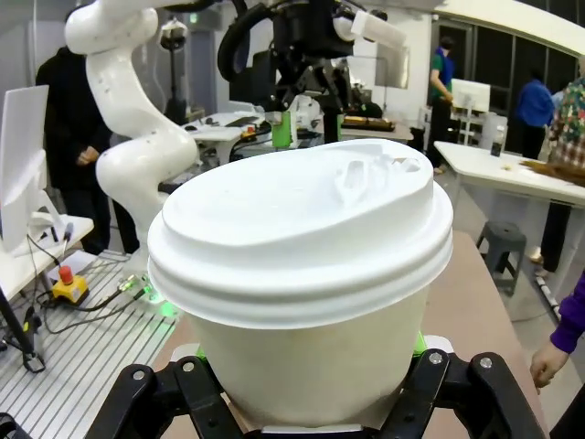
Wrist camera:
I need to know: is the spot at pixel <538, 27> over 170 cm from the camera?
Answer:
Yes
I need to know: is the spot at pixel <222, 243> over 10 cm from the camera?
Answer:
No
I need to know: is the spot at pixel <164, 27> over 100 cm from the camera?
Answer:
Yes
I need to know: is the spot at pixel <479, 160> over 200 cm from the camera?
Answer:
No
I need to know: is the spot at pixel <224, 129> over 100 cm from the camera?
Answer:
Yes
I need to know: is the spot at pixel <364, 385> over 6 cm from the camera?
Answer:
Yes
